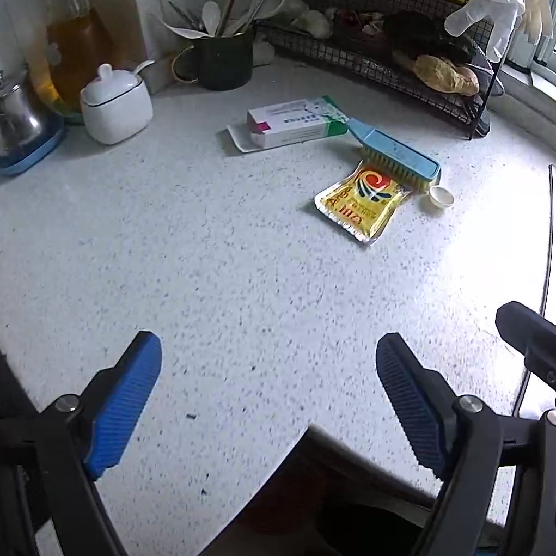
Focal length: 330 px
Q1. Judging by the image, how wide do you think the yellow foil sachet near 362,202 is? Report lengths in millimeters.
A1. About 60mm, judging by the image.

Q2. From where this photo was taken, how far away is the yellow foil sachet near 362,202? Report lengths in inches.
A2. The depth is 11.7in.

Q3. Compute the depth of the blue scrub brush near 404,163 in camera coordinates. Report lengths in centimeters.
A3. It's about 30.3cm away.

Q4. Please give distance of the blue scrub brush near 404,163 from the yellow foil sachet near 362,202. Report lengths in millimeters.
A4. Around 64mm.

